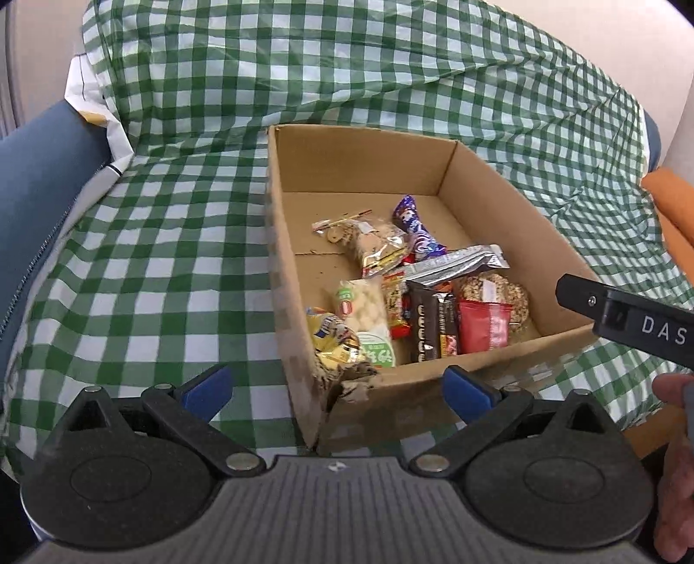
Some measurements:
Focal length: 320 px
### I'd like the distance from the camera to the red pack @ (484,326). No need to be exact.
27 cm

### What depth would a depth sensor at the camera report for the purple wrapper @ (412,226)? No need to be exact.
37 cm

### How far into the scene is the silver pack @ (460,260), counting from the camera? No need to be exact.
32 cm

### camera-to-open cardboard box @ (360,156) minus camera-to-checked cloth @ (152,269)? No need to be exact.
8 cm

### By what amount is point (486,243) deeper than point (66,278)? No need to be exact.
12 cm

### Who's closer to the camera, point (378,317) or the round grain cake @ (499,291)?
point (378,317)

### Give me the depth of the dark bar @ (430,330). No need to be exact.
28 cm

